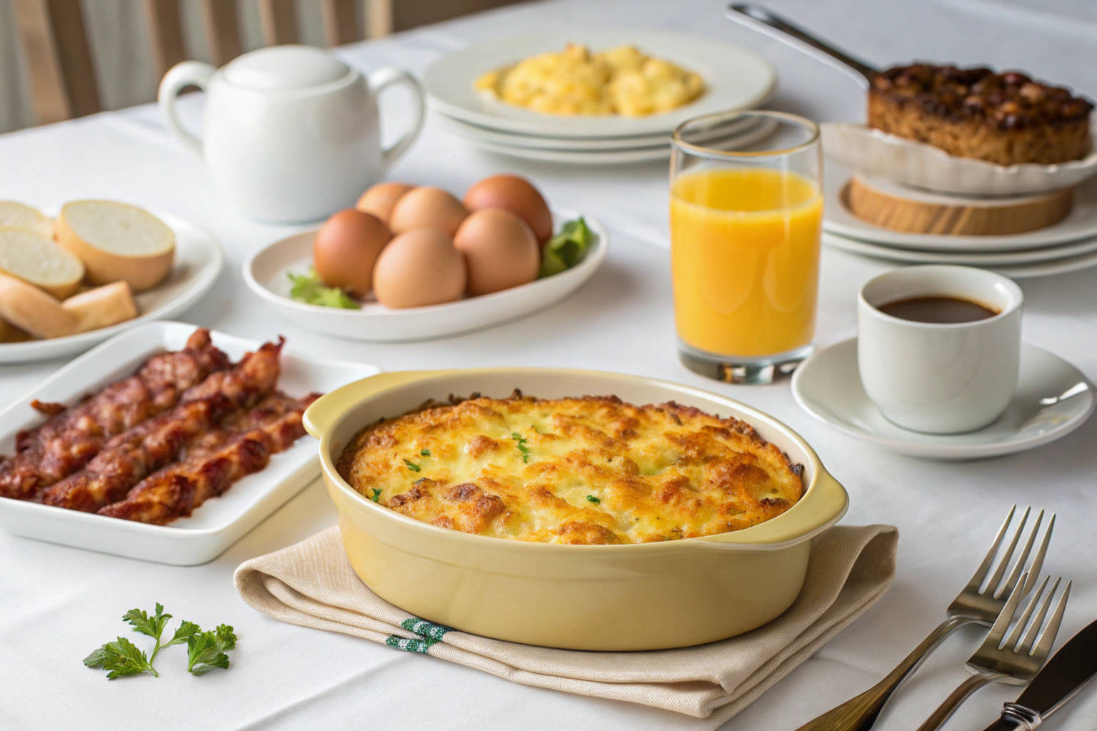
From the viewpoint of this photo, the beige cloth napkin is 61.0 cm away.
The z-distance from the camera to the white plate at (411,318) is 85.9 cm.
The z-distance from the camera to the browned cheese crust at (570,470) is 64.9 cm.
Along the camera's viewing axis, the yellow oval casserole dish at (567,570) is 59.4 cm out.
